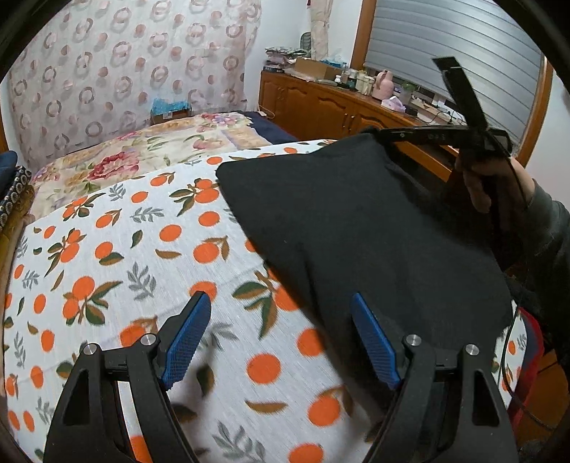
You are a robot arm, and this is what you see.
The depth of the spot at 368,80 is 48.7 inches.
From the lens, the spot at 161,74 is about 48.2 inches away.
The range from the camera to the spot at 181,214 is 7.9 inches.
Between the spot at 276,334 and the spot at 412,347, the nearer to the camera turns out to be the spot at 412,347.
